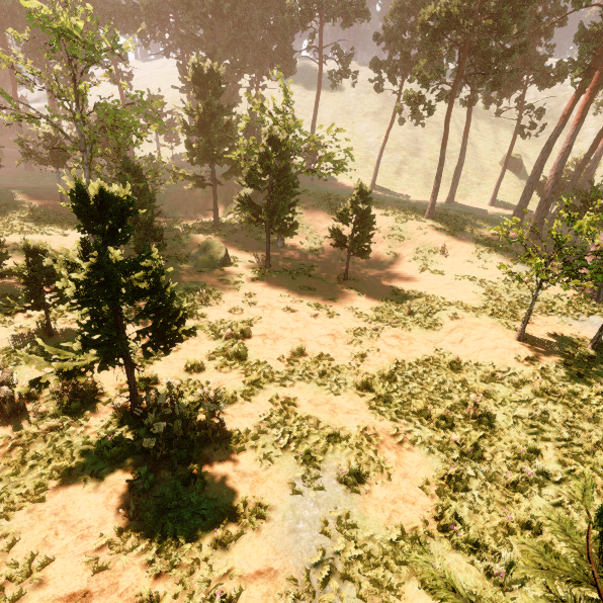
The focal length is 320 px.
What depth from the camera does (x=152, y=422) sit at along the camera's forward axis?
28.0ft

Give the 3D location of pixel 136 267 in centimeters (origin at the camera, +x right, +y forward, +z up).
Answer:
(-362, 722, 74)

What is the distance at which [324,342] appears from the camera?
1366cm

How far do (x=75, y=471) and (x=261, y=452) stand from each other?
4179 millimetres

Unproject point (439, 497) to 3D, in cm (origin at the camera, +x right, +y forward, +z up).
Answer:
(320, 734, -453)

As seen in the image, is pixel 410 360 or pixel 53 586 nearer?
pixel 53 586

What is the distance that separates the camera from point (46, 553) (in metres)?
5.84

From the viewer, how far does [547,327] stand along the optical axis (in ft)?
48.9

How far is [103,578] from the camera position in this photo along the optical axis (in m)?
5.57

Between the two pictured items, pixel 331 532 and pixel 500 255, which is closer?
pixel 331 532

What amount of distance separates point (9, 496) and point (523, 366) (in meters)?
15.3

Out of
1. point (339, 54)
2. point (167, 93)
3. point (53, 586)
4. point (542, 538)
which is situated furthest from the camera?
point (167, 93)

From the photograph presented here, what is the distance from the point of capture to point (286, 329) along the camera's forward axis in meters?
14.6

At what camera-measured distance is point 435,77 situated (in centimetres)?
2646

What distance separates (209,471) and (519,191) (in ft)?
198

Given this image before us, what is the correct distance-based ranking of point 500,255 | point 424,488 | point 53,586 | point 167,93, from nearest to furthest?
point 53,586 → point 424,488 → point 500,255 → point 167,93

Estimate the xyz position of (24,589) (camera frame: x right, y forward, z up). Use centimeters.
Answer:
(-451, 536, -470)

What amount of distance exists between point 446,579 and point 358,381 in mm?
8346

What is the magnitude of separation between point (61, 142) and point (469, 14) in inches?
1402

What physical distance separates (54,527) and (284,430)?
5.05 m

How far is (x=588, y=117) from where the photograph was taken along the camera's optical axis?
75785 millimetres

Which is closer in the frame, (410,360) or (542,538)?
(542,538)

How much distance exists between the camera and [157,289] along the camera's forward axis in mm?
8445
